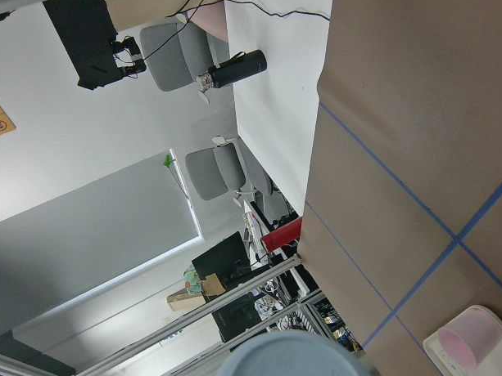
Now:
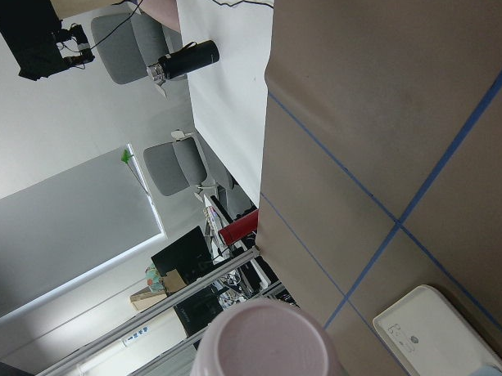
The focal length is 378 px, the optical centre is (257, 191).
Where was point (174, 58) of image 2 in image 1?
[222, 67]
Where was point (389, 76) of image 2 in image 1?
[454, 89]
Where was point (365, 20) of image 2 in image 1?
[430, 32]
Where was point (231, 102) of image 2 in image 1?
[277, 110]
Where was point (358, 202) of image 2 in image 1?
[412, 215]
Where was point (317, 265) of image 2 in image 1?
[363, 277]
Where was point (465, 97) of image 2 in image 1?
out of view
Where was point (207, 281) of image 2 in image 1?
[246, 289]
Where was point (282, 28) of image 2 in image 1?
[339, 39]
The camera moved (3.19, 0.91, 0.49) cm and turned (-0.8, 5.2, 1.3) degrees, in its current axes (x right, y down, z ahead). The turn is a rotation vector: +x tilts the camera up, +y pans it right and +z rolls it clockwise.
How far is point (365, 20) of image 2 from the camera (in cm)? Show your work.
Match in image 1: (430, 32)
Lens distortion: small
With the camera's turn undone = (430, 32) rotated by (0.8, -5.2, -1.3) degrees = (387, 28)
Shift in x = 387 - 365 = 22 px
Pixels from centre = 387 - 257 = 130 px
Depth = (focal length * move right - pixels from centre * move ahead) / shift = (378 * 3.19 - 130 * 0.49) / 22 = (1205.82 - 63.7) / 22 = 1142.12 / 22 = 51.9 cm
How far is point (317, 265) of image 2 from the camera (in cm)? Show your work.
Match in image 1: (363, 277)
Lens distortion: small
With the camera's turn undone = (363, 277) rotated by (0.8, -5.2, -1.3) degrees = (328, 268)
Shift in x = 328 - 317 = 11 px
Pixels from centre = 328 - 257 = 71 px
Depth = (focal length * move right - pixels from centre * move ahead) / shift = (378 * 3.19 - 71 * 0.49) / 11 = (1205.82 - 34.79) / 11 = 1171.03 / 11 = 106.5 cm
